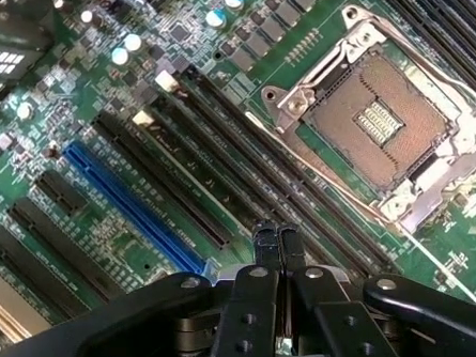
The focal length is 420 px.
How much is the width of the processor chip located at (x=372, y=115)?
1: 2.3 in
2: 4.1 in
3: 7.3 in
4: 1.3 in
1
